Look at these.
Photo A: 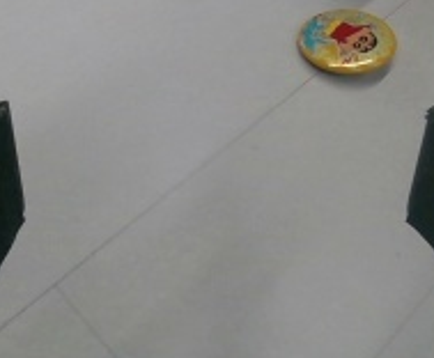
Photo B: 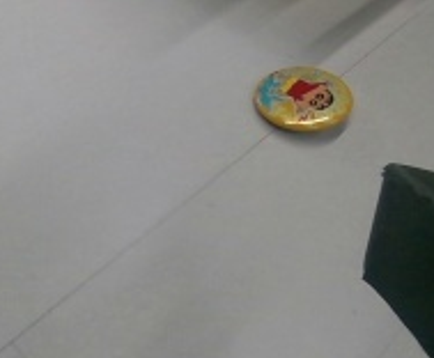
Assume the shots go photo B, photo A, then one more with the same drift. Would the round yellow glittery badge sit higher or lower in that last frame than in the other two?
higher

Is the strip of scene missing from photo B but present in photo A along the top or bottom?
bottom

